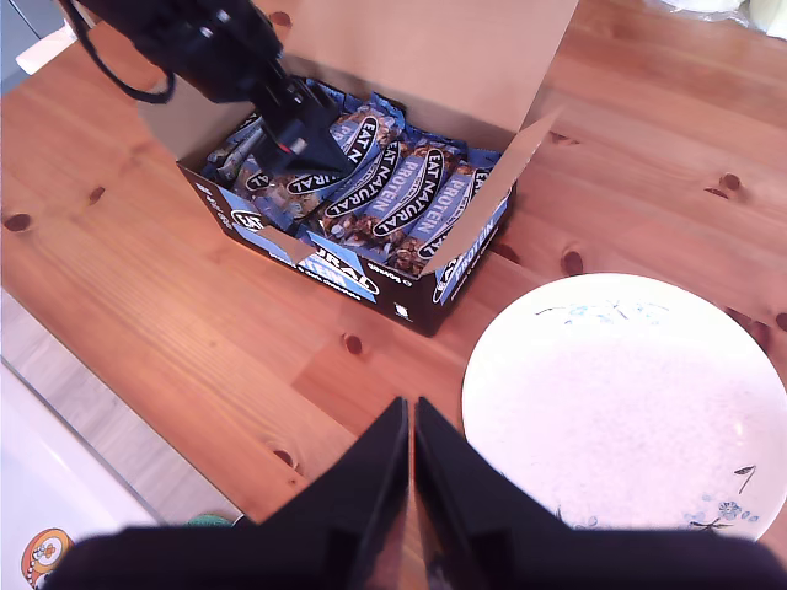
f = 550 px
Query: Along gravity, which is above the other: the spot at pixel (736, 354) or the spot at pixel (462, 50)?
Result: the spot at pixel (462, 50)
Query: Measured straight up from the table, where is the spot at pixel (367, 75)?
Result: 9.5 centimetres
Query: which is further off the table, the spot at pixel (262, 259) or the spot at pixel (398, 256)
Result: the spot at pixel (398, 256)
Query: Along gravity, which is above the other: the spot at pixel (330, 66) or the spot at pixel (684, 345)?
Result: the spot at pixel (330, 66)
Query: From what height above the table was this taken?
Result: 38.6 centimetres
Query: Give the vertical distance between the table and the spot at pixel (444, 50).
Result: 11.0 centimetres
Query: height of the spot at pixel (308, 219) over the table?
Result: 5.9 centimetres
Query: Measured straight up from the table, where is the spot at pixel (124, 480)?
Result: 0.0 centimetres
